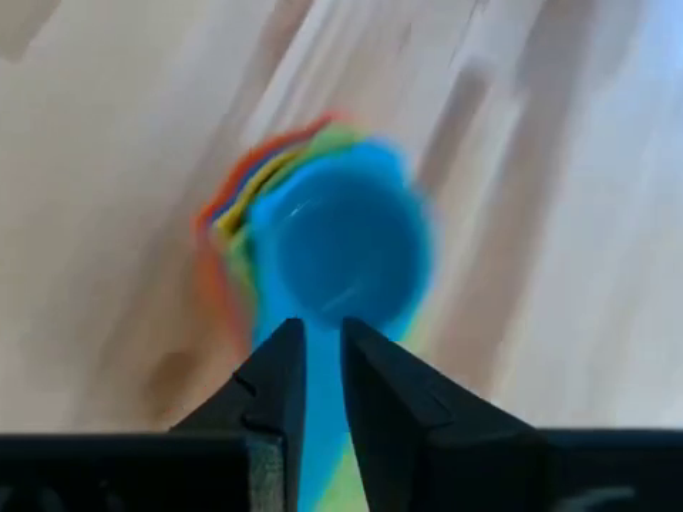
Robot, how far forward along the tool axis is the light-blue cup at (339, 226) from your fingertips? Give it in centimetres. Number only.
6.0
